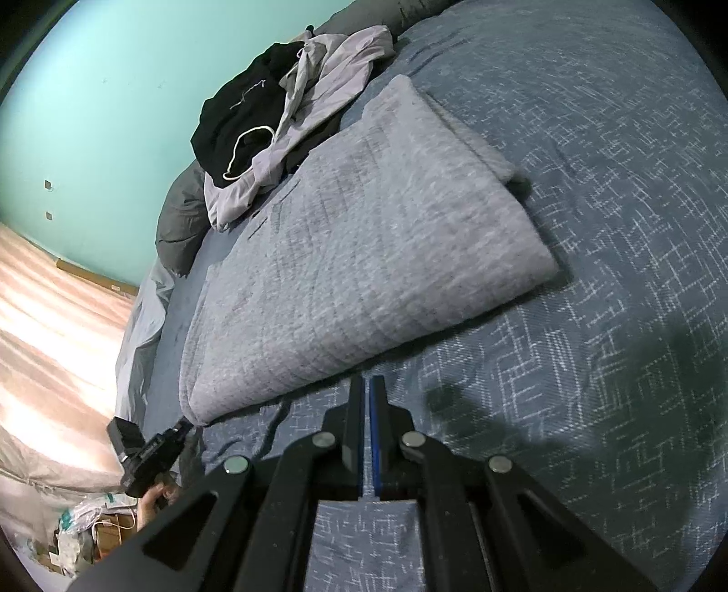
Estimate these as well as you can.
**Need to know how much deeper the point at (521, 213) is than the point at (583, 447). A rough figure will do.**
About 1 inch further away.

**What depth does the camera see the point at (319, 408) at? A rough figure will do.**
About 8 inches from the camera.

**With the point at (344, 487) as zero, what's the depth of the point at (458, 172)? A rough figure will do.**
Approximately 2 inches.

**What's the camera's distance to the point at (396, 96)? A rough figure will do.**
I'd estimate 8 inches.

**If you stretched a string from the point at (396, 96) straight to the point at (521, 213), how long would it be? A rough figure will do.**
Best guess: 8 inches.

